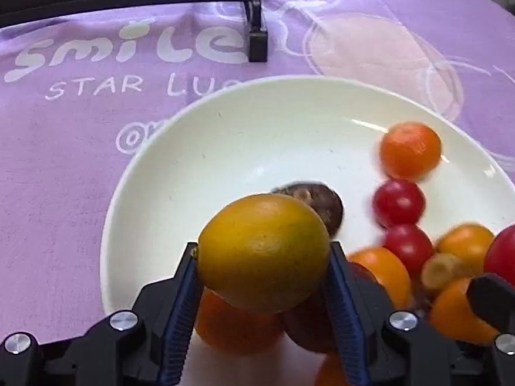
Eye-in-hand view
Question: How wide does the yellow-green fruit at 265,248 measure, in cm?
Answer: 3.9

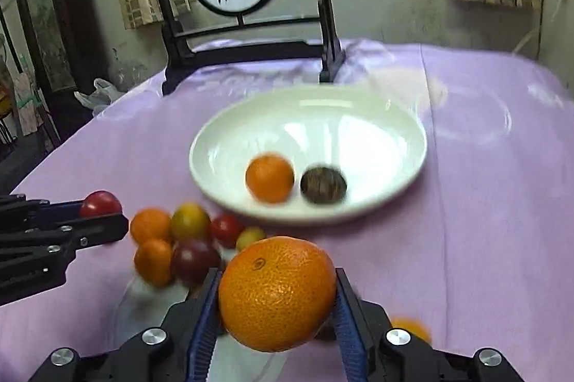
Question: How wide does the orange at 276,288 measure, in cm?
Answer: 3.8

